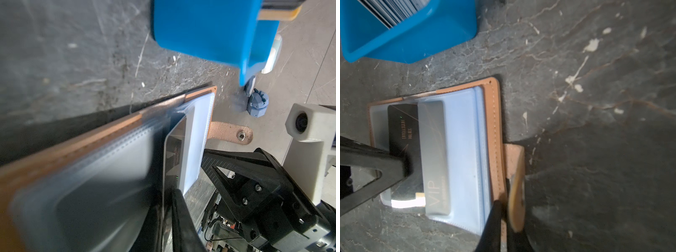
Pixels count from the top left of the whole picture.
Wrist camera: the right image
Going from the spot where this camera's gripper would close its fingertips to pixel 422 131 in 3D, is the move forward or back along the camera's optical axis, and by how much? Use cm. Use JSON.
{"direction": "forward", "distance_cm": 2.0}

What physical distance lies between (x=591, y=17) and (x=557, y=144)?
64mm

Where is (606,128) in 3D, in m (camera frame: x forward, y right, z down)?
(0.073, 0.050, 0.001)

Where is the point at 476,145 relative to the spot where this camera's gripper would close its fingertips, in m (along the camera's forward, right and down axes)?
(0.001, -0.018, -0.039)

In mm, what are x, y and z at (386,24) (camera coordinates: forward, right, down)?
(98, -86, -68)

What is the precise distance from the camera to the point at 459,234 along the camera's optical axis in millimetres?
118

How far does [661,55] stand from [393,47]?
14.4 centimetres

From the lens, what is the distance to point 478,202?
0.318ft

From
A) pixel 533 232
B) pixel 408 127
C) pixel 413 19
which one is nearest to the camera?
pixel 413 19

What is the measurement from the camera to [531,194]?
0.296 ft

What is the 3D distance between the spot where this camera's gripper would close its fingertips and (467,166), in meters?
0.035

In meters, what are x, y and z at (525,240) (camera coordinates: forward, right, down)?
(0.061, 0.007, 0.047)

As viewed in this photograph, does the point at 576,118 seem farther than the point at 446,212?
No

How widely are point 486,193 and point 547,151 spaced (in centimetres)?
4.8

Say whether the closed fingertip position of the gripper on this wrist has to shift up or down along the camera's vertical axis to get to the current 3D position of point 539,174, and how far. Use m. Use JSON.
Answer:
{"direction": "up", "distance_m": 0.023}

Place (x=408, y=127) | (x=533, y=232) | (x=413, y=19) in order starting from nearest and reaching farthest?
(x=413, y=19), (x=533, y=232), (x=408, y=127)

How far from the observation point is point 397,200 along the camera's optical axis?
5.32 inches

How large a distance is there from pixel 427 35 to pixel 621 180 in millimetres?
130

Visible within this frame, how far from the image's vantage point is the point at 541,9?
8.1 centimetres

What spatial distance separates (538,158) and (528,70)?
5.1 centimetres

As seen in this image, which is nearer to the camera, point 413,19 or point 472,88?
point 413,19

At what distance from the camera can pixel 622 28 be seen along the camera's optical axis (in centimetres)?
6.8

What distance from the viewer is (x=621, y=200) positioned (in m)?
0.072

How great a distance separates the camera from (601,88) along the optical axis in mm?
73

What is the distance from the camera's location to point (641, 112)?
0.067m

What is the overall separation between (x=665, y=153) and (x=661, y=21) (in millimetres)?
54

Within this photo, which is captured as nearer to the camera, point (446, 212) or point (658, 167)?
point (658, 167)
